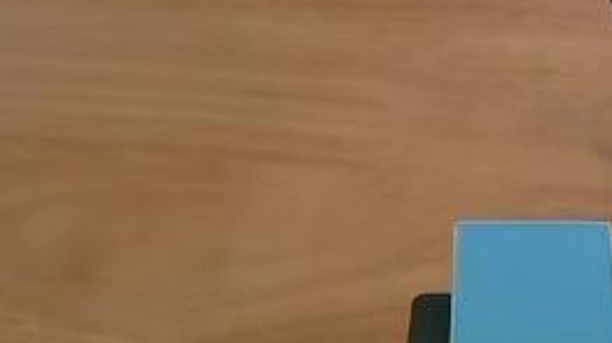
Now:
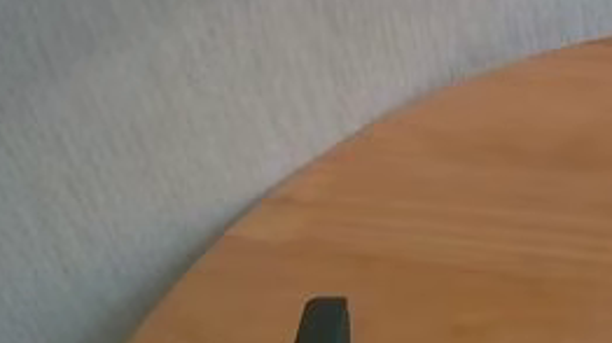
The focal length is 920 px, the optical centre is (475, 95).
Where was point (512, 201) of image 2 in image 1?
[85, 50]
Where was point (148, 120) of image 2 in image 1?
out of view
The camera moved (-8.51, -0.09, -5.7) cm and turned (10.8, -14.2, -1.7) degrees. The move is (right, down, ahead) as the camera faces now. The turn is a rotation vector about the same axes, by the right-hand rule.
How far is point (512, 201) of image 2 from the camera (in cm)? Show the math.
In image 1: (85, 50)
Lens distortion: small
Corrected for the turn = (85, 50) rotated by (-10.8, 14.2, 1.7) degrees = (331, 215)
Parallax in x = 331 - 512 = -181 px
Pixels from centre = 331 - 475 = -144 px
Depth = (focal length * move right - pixels from centre * move ahead) / parallax = (920 * (-8.51) - (-144) * (-5.7)) / (-181) = (-7829.2 - 820.8) / (-181) = -8650 / (-181) = 47.8 cm
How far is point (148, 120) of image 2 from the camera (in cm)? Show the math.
In image 1: out of view, so can't triangulate
Estimated depth ~ 45.1 cm
